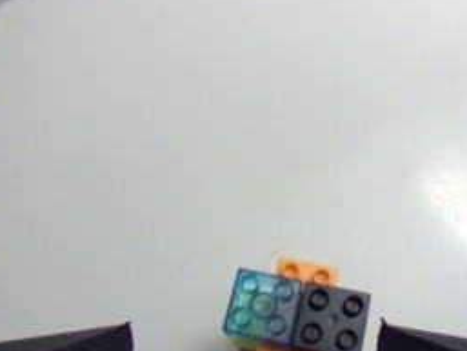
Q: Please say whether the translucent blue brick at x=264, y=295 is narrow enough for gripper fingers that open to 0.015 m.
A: no
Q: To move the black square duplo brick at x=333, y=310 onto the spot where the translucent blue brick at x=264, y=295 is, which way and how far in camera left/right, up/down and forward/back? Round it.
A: left 0.03 m, up 0.01 m and forward 0.01 m
